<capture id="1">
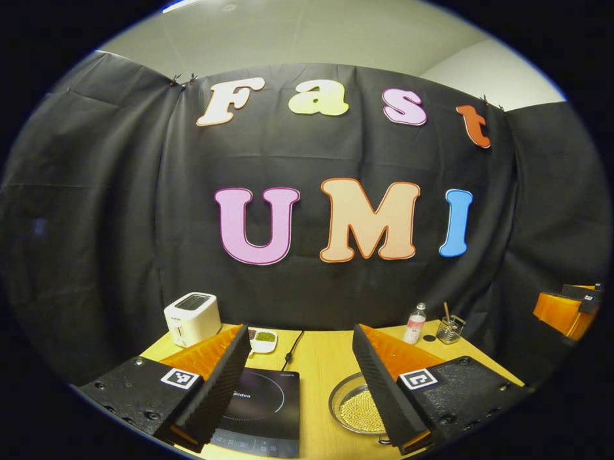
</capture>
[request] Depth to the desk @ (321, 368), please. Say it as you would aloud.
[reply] Nineteen inches
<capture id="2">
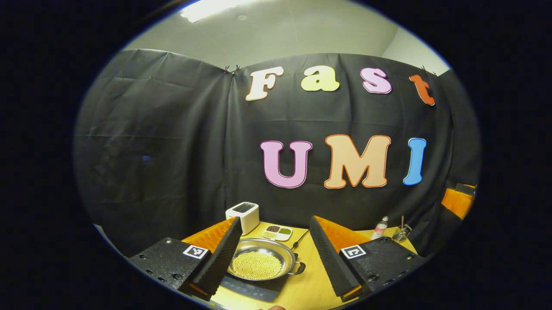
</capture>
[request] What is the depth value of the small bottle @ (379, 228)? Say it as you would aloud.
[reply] Seventeen inches
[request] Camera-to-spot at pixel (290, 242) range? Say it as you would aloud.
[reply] Twenty-four inches
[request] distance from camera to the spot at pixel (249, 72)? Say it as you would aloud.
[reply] Thirty-four inches
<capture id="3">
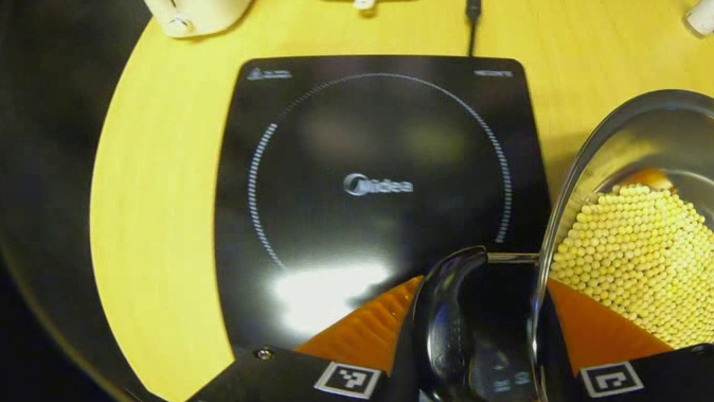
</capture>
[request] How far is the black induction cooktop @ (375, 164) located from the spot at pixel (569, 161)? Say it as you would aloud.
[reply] Eight inches
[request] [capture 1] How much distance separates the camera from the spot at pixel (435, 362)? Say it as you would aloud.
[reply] Three inches
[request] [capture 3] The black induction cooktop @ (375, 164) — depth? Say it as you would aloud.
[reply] Ten inches
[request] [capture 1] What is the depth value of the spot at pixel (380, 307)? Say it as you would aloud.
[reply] Twenty-eight inches
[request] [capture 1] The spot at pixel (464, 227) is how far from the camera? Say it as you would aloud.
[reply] Twenty-four inches
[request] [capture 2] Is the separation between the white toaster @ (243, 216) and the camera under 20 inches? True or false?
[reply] False
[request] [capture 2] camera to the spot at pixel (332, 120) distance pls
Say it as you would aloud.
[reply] Twenty-six inches
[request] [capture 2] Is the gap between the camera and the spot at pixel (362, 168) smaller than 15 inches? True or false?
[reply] False
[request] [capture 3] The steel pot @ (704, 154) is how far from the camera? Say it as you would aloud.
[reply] Five inches
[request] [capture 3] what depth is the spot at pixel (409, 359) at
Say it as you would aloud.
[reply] Four inches
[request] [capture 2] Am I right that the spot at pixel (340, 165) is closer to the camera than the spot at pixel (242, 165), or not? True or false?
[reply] True
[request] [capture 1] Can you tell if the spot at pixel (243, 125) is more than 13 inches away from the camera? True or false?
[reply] True
